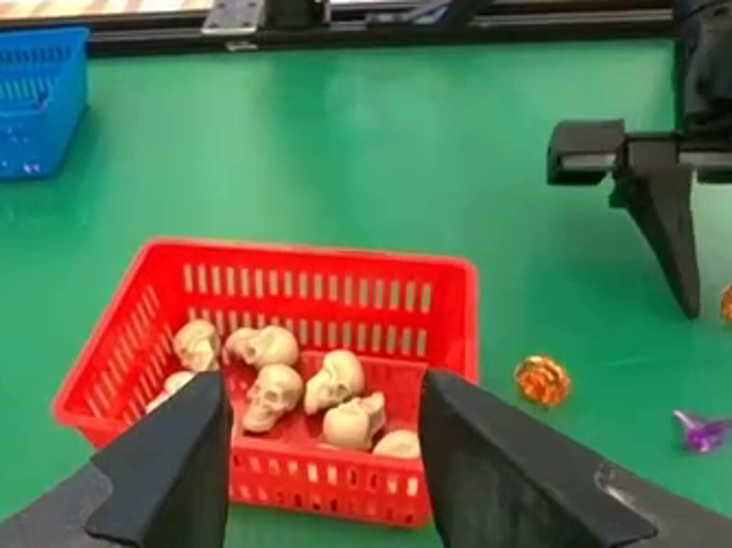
Report the depth value at point 564,7. (in inches)

About 26.3 inches.

If I'm looking through this camera, how far away is point 9,46 in inches?

About 21.0 inches.

Of point 400,247 and point 160,245, is the latter farther from the camera?

No.

